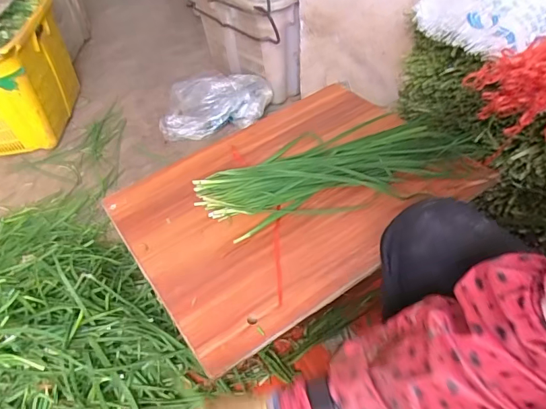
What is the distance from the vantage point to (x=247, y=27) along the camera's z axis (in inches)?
53.75

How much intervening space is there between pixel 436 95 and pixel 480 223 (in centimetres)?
51.2

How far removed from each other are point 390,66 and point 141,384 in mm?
916

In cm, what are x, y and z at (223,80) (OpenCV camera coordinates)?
(-15.8, -39.5, 132.5)

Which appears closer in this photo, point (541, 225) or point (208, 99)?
point (541, 225)

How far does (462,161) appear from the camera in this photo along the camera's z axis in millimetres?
735

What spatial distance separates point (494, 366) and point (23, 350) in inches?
28.43

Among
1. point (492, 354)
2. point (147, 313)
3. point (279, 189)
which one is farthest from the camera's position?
point (147, 313)

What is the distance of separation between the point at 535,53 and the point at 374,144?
265 millimetres

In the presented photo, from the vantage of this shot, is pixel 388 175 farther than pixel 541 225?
No

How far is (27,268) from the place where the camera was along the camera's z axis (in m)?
0.89

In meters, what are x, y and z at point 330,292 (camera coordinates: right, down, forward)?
(0.078, 0.120, 0.579)

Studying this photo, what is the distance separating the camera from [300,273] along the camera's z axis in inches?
23.70

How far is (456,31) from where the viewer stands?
2.449 feet

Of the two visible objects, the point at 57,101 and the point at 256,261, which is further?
the point at 57,101

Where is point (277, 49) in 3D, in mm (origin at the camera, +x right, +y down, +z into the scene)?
(11, -493, 1337)

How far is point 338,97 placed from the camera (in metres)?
0.93

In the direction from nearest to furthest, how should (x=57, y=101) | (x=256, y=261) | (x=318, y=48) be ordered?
(x=256, y=261), (x=318, y=48), (x=57, y=101)

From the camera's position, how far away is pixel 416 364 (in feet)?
1.11

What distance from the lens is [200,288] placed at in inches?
23.34

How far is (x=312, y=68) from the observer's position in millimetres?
1315

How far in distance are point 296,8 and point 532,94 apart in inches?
32.72

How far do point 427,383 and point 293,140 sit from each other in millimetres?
561
